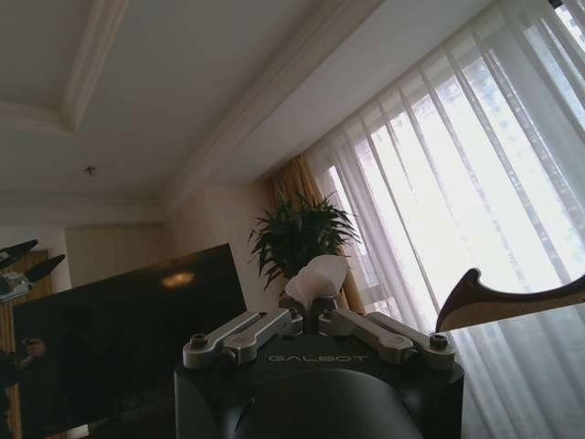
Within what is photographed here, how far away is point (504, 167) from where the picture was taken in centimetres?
212.7

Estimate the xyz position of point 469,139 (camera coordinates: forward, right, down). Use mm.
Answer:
(2268, 1152, -524)

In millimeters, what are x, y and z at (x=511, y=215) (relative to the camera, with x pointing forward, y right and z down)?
(2103, 1319, -37)

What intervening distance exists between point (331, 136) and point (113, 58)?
1772 millimetres

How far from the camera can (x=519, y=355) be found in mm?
2080

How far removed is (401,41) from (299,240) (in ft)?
4.335

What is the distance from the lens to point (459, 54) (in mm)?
2303

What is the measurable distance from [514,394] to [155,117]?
2.843 meters

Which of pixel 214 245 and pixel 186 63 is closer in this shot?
pixel 186 63

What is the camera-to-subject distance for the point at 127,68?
76.15 inches

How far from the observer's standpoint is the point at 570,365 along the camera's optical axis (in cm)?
191.5

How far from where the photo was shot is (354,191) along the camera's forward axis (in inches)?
114.79

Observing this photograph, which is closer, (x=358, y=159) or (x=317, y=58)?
(x=317, y=58)

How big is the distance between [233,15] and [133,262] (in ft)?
7.836

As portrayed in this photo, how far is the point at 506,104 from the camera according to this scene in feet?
6.931

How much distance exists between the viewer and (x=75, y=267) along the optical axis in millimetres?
3023

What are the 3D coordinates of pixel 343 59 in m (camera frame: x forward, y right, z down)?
(2.061, 0.316, -0.935)

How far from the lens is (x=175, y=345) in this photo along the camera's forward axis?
2483 mm

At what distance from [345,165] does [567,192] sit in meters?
1.507

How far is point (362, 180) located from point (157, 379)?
6.858 ft
